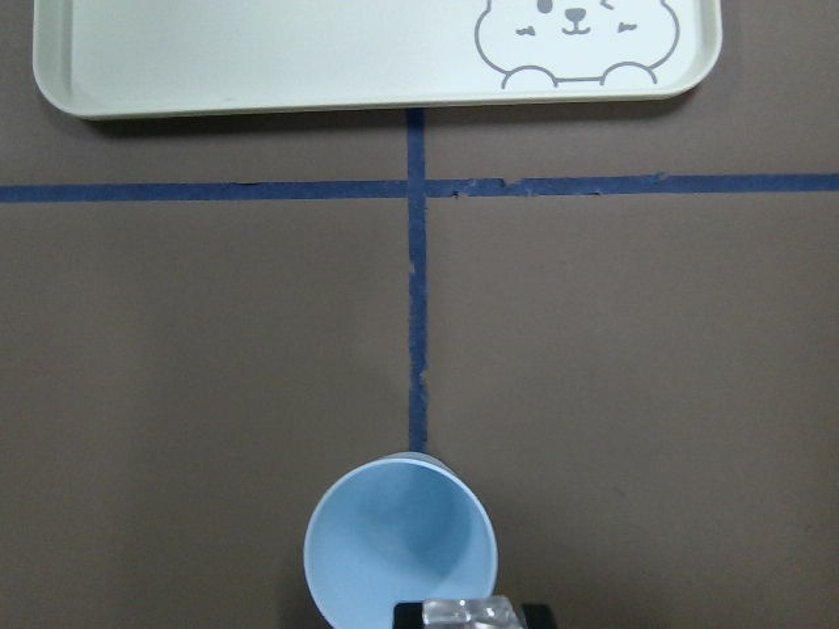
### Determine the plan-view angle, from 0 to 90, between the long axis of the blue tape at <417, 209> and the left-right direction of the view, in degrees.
90

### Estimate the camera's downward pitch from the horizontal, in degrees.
86

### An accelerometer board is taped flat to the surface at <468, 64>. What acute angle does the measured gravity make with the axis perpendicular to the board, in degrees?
2

